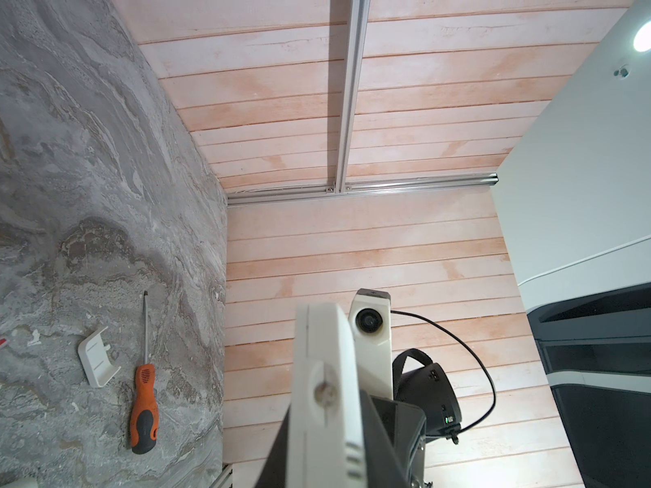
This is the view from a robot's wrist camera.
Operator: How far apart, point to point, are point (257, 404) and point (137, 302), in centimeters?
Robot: Approximately 50.2cm.
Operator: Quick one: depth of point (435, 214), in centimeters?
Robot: Approximately 95.0cm.
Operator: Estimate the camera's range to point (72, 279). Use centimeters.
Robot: Approximately 29.5cm.
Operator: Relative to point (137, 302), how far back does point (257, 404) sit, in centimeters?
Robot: Approximately 36.0cm.
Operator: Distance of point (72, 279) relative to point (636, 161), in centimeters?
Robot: Approximately 203.6cm.
